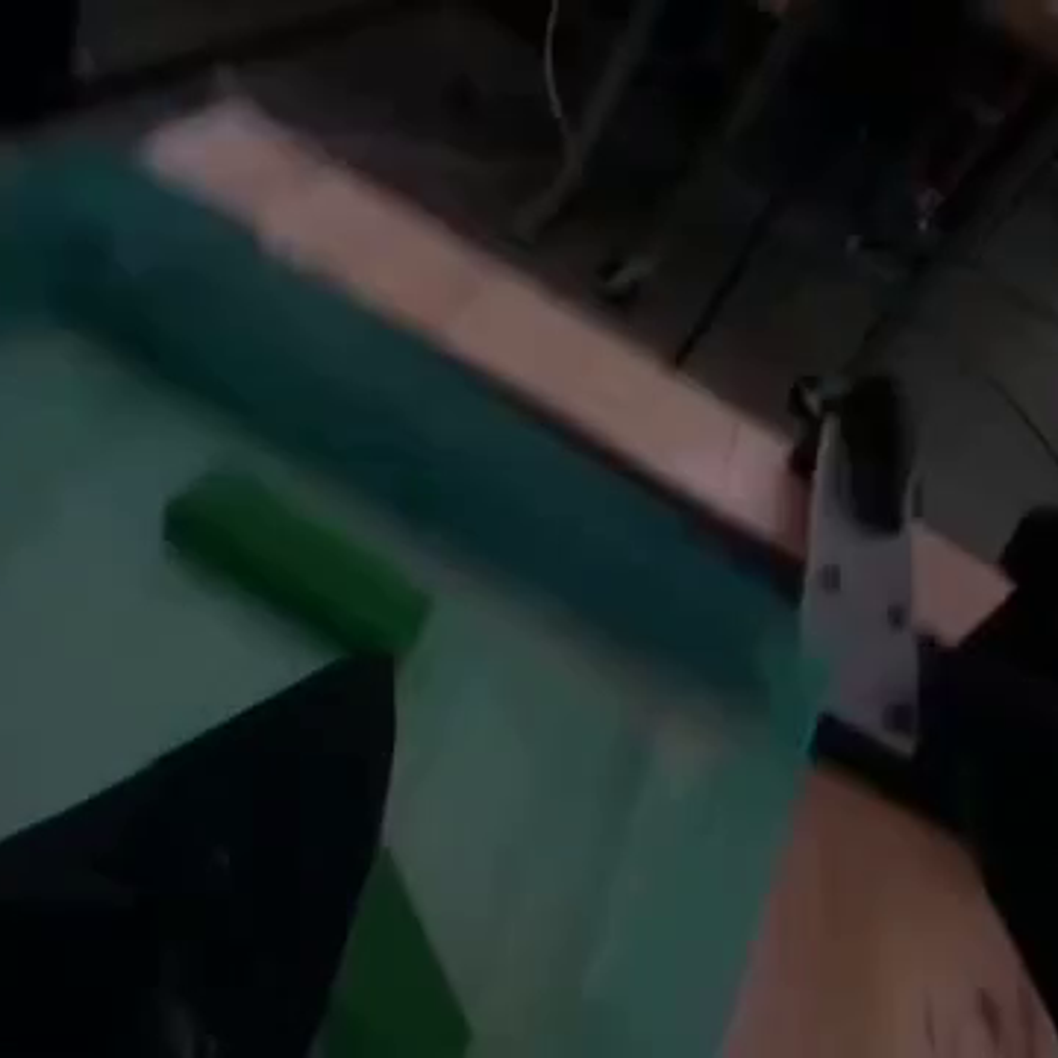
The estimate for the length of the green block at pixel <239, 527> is 0.076 m.
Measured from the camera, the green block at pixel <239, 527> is 0.262 m away.
